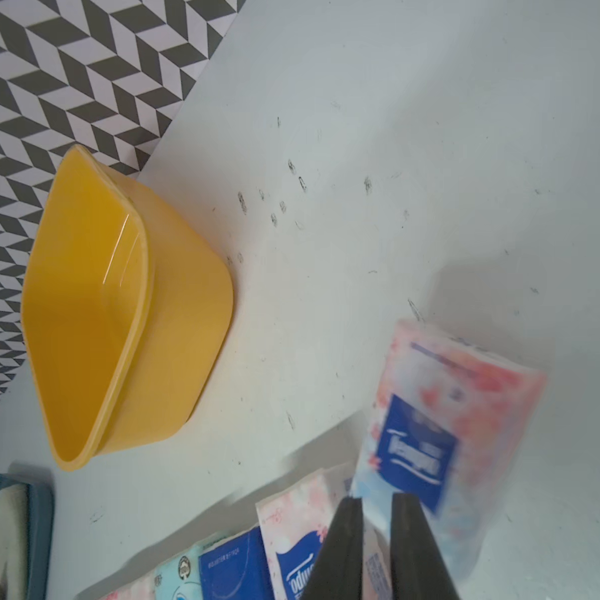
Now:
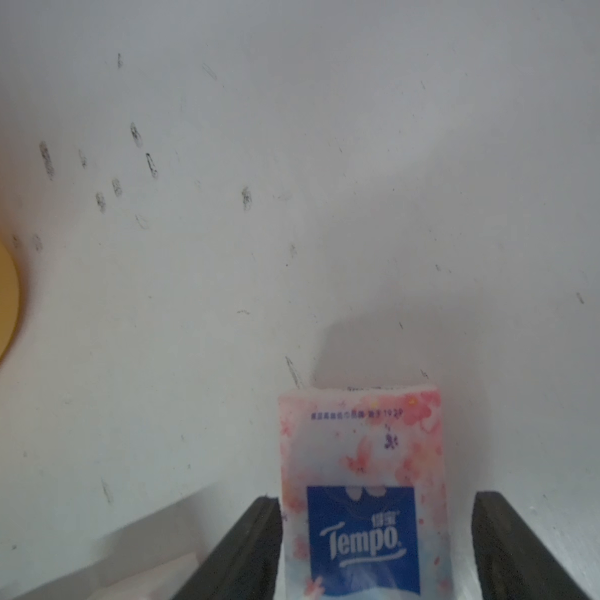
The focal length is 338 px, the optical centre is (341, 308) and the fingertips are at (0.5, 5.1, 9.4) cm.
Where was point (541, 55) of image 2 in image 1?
out of view
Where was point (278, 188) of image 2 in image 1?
[391, 170]
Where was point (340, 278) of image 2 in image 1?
[450, 225]
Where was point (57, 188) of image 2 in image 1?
[249, 219]
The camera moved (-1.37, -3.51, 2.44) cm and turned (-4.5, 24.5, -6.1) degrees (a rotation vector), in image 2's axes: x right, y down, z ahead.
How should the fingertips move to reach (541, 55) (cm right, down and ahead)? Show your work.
Match in image 1: out of view, so can't triangulate
Depth ~ 13.0 cm
Right of the camera ~ 7.7 cm
Down from the camera ~ -9.1 cm
From the fingertips = (right, down, depth) - fingertips = (7.7, -9.1, 13.0) - (0.5, 5.1, 9.4) = (7.2, -14.2, 3.6) cm
Would the fingertips close on that exact spot? no
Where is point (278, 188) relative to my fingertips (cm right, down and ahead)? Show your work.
Match in image 1: (391, 170)
Lens distortion: small
Corrected for the turn = (391, 170) rotated by (4.5, -24.5, 6.1) degrees = (260, 133)
Disparity in y = 133 - 188 = -55 px
Pixels from centre = 133 - 308 = -175 px
Depth = (focal length * move down - pixels from centre * move ahead) / disparity = (338 * (-3.51) - (-175) * 2.44) / (-55) = (-1186.38 - (-427)) / (-55) = -759.38 / (-55) = 13.8 cm
Right of the camera ~ -2.6 cm
Down from the camera ~ -4.6 cm
From the fingertips = (right, down, depth) - fingertips = (-2.6, -4.6, 13.8) - (0.5, 5.1, 9.4) = (-3.1, -9.7, 4.4) cm
Would the fingertips close on that exact spot? no
